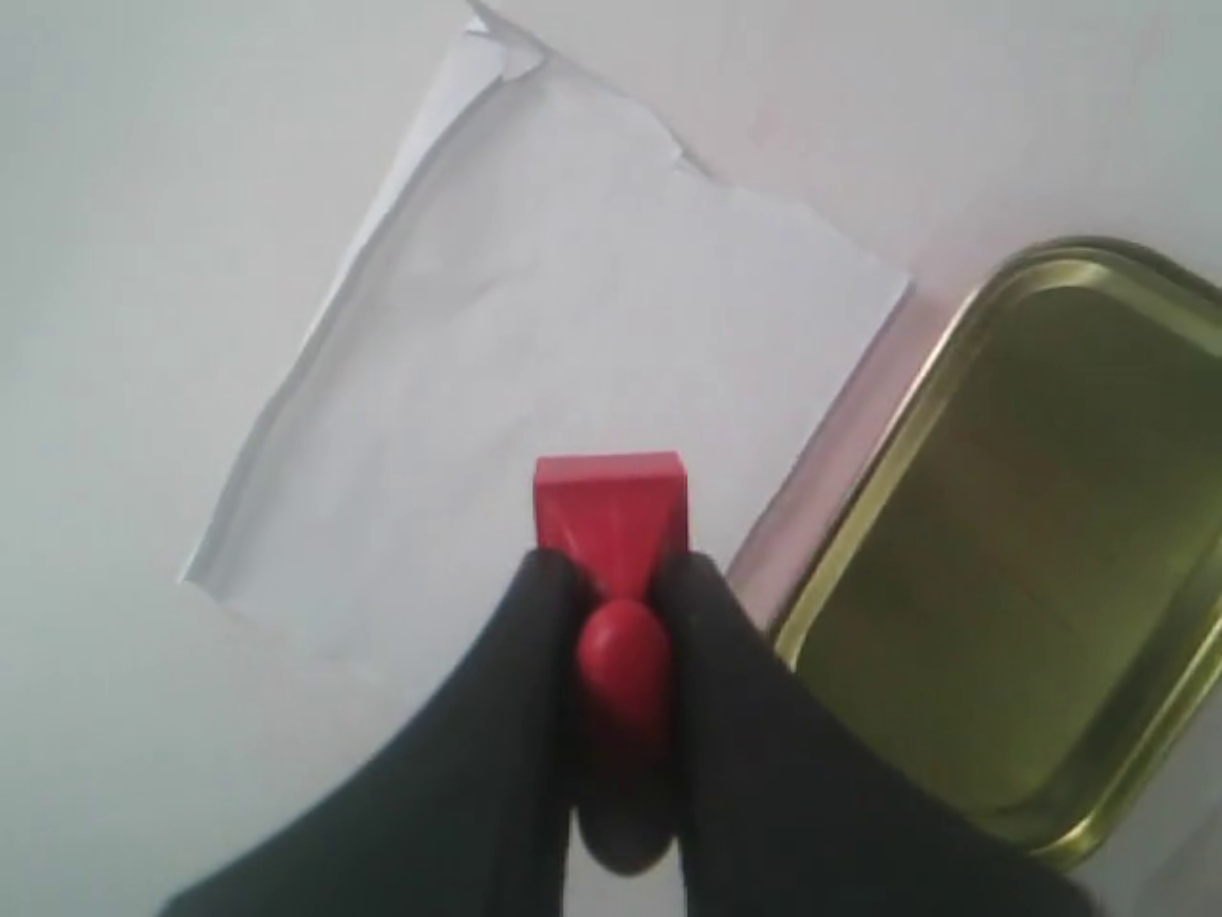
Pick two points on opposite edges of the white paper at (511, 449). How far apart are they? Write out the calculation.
Actual size ~ 14.1 cm
Opposite edges: (374, 677), (687, 158)
Size in pixels = sqrt((687 - 374)**2 + (677 - 158)**2) = 606 px
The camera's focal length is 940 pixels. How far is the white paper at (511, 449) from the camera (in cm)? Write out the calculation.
Distance = focal length * actual size / size in pixels = 940 * 14.1 / 606 = 21.9 cm
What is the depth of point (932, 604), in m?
0.211
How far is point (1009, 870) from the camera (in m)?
0.061
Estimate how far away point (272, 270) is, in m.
0.222
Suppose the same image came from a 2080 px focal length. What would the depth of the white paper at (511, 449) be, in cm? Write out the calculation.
Distance = focal length * actual size / size in pixels = 2080 * 14.1 / 606 = 48.4 cm
